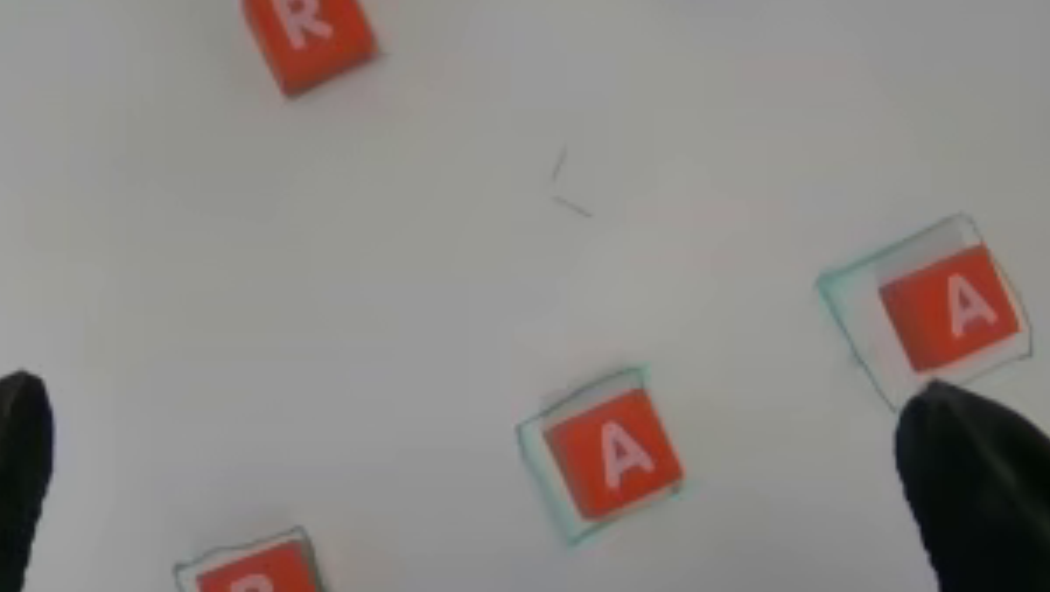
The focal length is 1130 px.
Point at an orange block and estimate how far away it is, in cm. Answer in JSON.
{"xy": [946, 303], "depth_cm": 33.9}
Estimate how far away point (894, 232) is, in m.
0.35
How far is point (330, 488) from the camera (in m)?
0.33
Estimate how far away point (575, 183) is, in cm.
34.6
